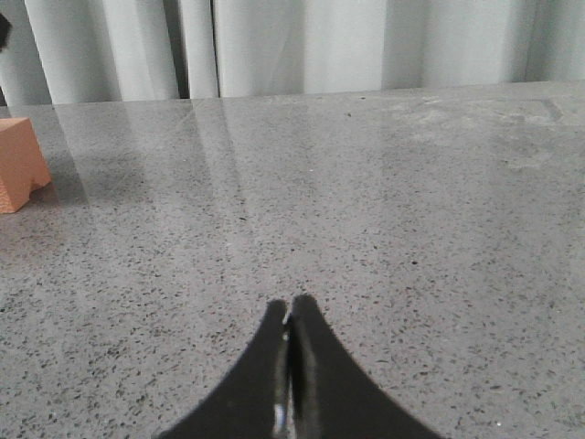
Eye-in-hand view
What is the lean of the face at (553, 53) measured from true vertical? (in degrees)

around 2°

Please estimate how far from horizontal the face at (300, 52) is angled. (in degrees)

around 86°

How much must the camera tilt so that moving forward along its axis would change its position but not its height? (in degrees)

around 29°

